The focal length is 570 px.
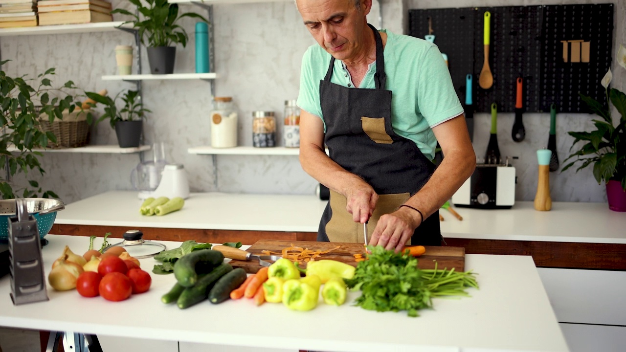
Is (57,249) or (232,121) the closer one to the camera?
(57,249)

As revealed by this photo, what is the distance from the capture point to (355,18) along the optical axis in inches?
69.1

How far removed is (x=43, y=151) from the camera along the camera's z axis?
3.52m

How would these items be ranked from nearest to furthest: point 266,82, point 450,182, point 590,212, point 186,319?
1. point 186,319
2. point 450,182
3. point 590,212
4. point 266,82

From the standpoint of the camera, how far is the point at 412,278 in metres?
1.30

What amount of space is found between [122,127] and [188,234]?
958 millimetres

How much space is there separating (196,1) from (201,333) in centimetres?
230

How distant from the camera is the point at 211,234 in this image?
9.00ft

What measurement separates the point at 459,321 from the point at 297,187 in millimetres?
2259

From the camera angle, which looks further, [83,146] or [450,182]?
[83,146]

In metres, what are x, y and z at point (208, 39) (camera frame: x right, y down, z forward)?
(-0.61, -0.79, 3.29)

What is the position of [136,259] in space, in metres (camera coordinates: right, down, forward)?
(-0.50, 0.24, 1.59)

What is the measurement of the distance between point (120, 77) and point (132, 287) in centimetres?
214

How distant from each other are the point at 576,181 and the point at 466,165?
1.64m

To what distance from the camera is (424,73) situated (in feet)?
6.01

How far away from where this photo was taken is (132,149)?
335cm

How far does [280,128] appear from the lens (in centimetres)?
340

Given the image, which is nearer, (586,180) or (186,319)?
(186,319)

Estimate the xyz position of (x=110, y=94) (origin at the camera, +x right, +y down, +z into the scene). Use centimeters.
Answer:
(-128, -52, 359)

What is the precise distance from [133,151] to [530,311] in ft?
8.65

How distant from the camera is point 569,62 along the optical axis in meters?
3.00

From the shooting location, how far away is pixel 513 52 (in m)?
3.06

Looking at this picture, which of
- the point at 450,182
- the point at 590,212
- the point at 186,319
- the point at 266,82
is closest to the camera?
the point at 186,319
